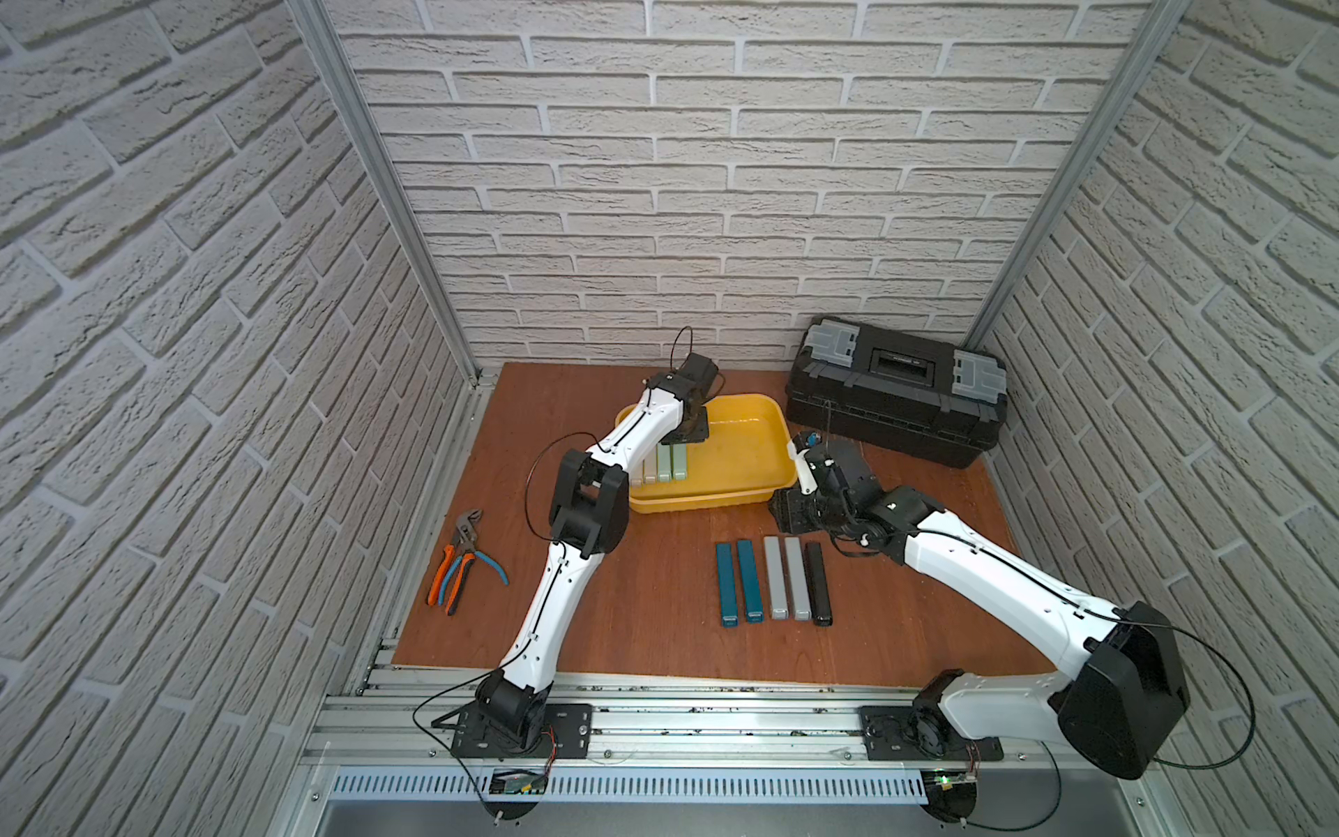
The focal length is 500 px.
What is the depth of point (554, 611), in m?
0.663
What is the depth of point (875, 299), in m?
1.112
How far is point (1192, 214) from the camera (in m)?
0.676
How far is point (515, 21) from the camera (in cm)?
72.9
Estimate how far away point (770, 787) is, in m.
0.719
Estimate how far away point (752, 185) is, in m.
0.917
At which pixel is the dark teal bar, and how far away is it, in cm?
(729, 614), 84.6 cm
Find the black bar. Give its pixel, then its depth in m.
(822, 617), 0.845 m
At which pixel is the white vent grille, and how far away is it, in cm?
(450, 787), 71.3 cm
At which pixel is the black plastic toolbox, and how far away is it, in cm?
(932, 400), 96.2 cm
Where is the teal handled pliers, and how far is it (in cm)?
(464, 548), 92.7 cm
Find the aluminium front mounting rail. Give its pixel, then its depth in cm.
(753, 722), 77.1 cm
